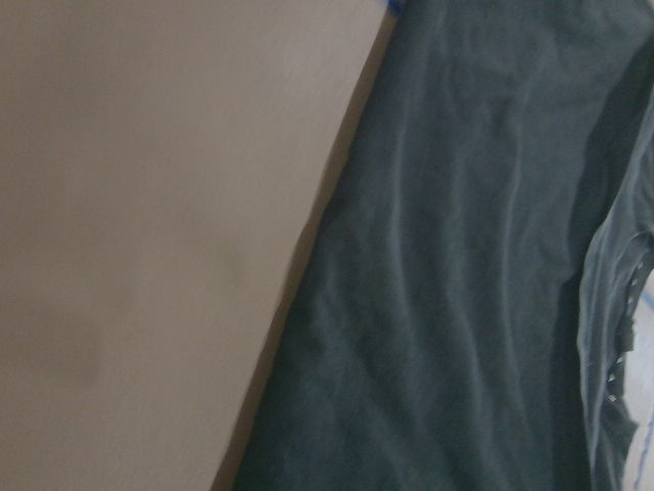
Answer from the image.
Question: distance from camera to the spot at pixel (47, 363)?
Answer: 6.6in

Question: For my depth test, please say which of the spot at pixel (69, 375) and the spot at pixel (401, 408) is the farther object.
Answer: the spot at pixel (401, 408)

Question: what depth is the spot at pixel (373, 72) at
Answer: 9.7in

